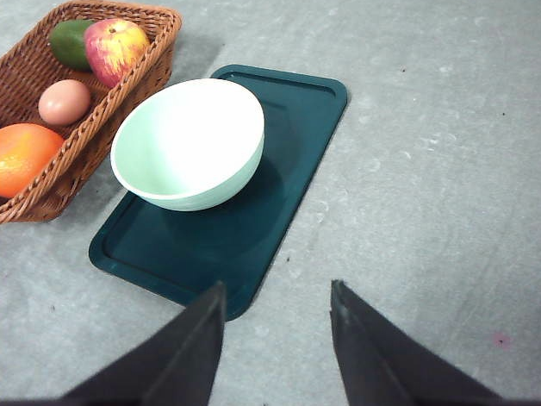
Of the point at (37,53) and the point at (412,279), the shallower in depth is the point at (412,279).
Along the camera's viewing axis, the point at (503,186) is 316 mm out.
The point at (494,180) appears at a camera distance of 320 mm.
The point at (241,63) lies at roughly 463 mm from the camera.
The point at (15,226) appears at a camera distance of 395 mm.
